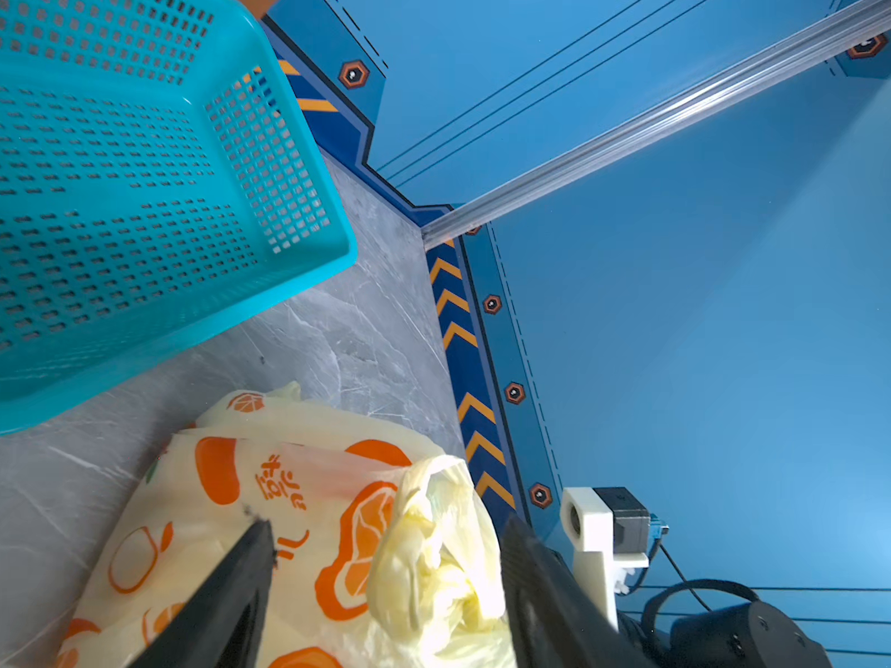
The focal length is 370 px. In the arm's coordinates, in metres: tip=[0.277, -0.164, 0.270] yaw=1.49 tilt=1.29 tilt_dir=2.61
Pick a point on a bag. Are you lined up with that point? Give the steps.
Bag: pixel (277, 451)
Going straight down, the gripper lands at: (22, 568)
Error right in the image ≈ 0.058 m
Error up in the image ≈ 0.055 m
Image right, in the arm's axes = (cos(yaw), sin(yaw)) = (cos(1.49), sin(1.49)) = (0.081, 0.997)
Image up, in the arm's axes = (-sin(yaw), cos(yaw)) = (-0.997, 0.081)
Move = error right * image right + error up * image up = 0.058 * (0.081, 0.997) + 0.055 * (-0.997, 0.081) = (-0.050, 0.062) m
Goal = tip + move = (0.277, -0.164) + (-0.050, 0.062) = (0.227, -0.102) m
Distance to move = sqrt((-0.050)^2 + 0.062^2) = 0.080 m
Lined up (within 0.02 m)? 0.080 >= 0.02, so no
